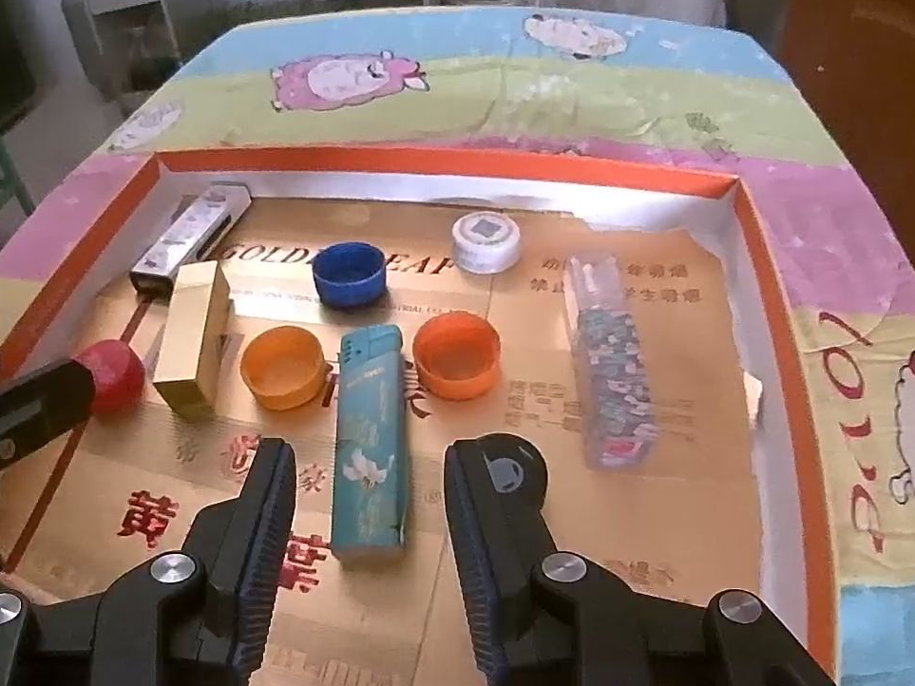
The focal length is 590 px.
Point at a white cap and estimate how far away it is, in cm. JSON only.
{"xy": [487, 238], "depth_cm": 24.2}
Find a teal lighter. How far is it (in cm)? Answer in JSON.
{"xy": [371, 469], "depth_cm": 17.3}
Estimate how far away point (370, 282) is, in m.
0.230
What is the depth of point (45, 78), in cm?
244.1
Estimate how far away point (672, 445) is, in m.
0.176
